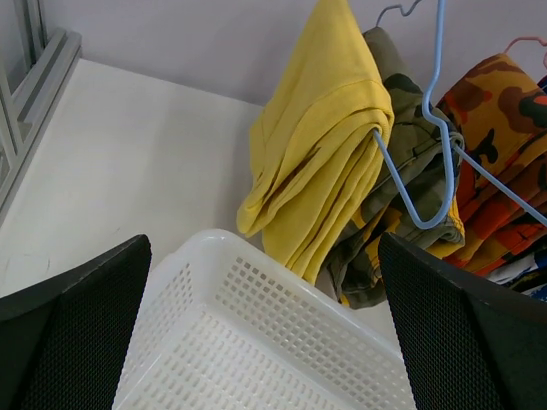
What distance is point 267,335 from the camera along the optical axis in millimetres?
454

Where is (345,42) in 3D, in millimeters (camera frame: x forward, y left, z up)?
(340, -63, 143)

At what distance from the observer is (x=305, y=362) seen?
451 millimetres

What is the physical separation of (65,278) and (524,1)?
748 millimetres

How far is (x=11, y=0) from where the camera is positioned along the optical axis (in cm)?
54.9

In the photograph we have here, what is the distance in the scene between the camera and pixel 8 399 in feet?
0.23

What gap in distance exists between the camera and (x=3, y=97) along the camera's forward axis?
0.40m

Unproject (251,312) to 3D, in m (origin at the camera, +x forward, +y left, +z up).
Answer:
(0.448, 0.025, -0.122)

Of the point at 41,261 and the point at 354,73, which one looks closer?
the point at 354,73

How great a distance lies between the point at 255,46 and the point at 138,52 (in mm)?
204

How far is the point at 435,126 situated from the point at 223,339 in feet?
1.05

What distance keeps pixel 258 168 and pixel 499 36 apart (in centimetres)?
49.9

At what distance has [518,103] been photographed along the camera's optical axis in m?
0.44

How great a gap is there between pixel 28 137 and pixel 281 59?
0.41 m

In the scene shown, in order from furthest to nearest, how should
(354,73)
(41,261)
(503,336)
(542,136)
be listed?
(41,261)
(542,136)
(354,73)
(503,336)

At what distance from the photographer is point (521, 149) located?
1.317 ft

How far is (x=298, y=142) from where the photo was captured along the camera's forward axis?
0.33 meters

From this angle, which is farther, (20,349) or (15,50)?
(15,50)

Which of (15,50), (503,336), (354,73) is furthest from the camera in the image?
(15,50)

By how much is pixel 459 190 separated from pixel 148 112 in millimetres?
480

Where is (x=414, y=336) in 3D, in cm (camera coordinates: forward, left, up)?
(11.5, -4.1, -3.8)

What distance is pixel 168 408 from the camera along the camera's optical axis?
393 mm

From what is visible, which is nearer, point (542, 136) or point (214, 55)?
point (542, 136)
